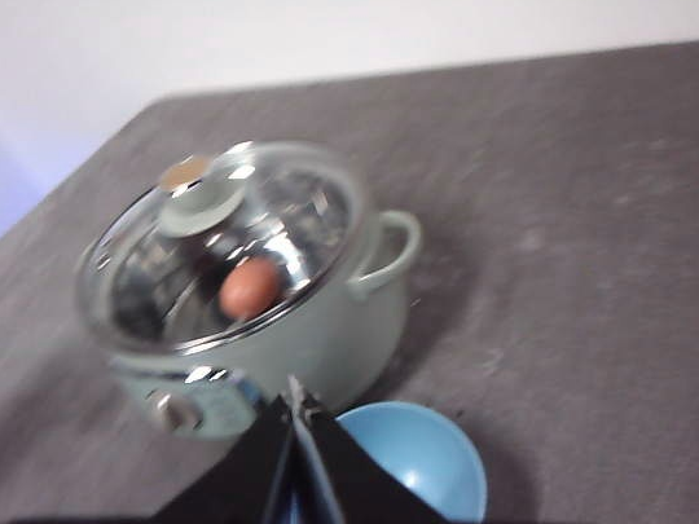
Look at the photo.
Question: distance left right from fingers to the bowl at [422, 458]? [centimeters]
Answer: The lateral move that lines the hand up with the bowl is 8.4 centimeters right.

Question: How far is it, along the gripper's heading, from the fingertips to the bowl? [centimeters]
Answer: The fingertips would come level with the bowl after a forward move of 20.5 centimeters.

